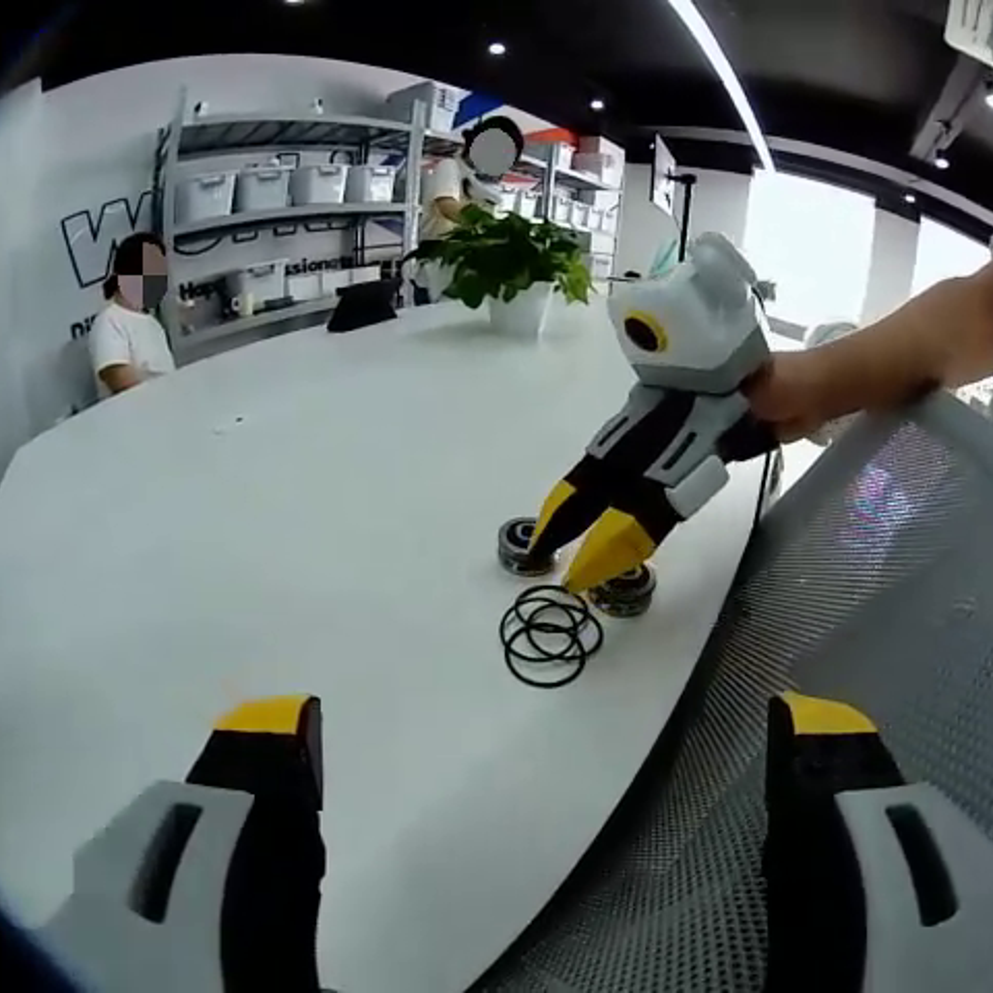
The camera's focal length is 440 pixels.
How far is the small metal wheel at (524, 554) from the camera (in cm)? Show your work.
Real size ≈ 4.2 cm
Endpoints: (507, 521), (536, 576)
Size in the image = √((536 - 507)² + (576 - 521)²) = 62 px
Depth = focal length · real size / size in the image = 440 · 4.2 / 62 = 29.8 cm
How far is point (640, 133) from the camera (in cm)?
377.9
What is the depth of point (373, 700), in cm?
19.2
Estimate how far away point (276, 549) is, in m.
0.28
